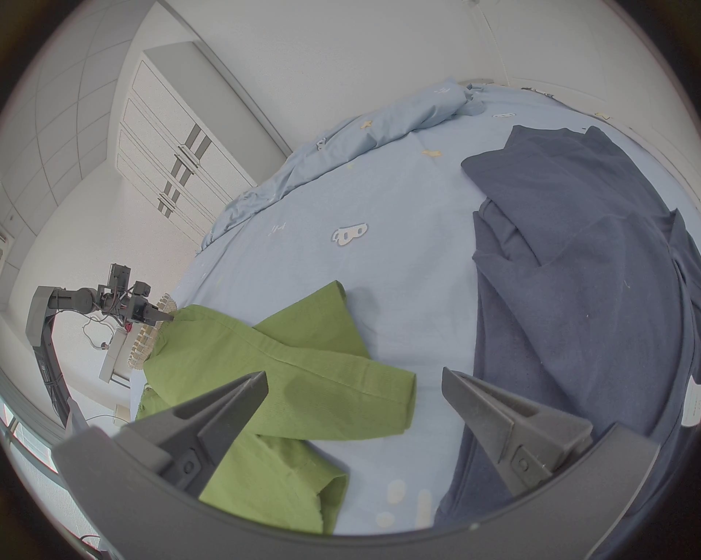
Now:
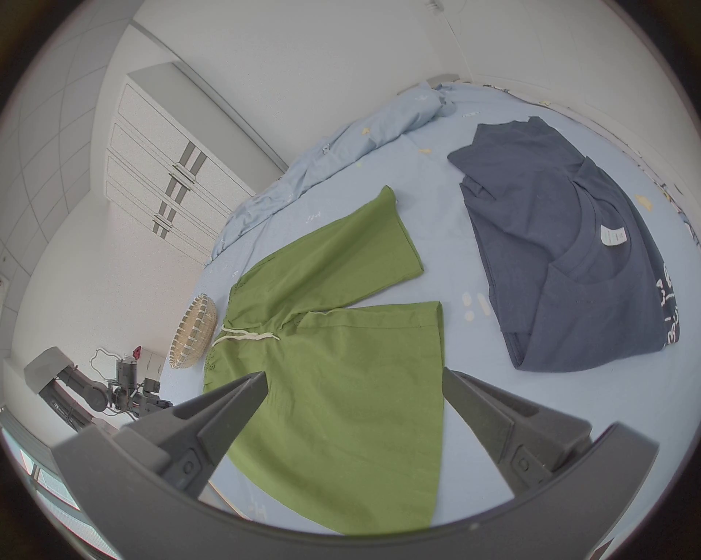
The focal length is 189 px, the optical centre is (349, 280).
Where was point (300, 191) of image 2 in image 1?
[283, 191]
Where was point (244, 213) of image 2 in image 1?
[233, 207]
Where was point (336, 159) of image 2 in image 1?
[327, 157]
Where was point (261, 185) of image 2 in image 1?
[263, 175]
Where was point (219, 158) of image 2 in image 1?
[223, 143]
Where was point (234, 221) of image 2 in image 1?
[224, 214]
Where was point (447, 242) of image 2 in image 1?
[416, 343]
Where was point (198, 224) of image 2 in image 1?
[199, 208]
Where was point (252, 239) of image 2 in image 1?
[230, 239]
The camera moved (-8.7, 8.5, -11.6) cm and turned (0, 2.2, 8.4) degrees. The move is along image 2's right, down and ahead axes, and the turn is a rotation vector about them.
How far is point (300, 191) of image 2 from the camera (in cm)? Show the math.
In image 1: (283, 191)
Lens distortion: too large to triangulate
Estimated depth ~ 66.5 cm
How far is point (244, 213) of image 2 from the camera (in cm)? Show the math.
In image 1: (233, 207)
Lens distortion: too large to triangulate
Estimated depth ~ 89.5 cm
